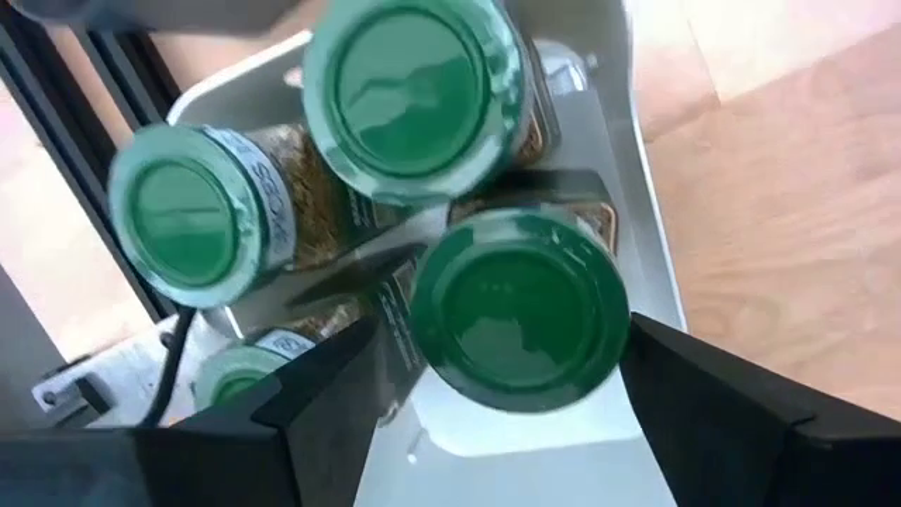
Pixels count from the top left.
If rows were numbered upward starting from the bottom edge, which of the green-lidded jar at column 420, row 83 or the green lid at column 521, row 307 would be in a lower-numbered row?
the green lid

Suppose the image is a map with north at the top. Is the green lid north of the green-lidded jar?
no

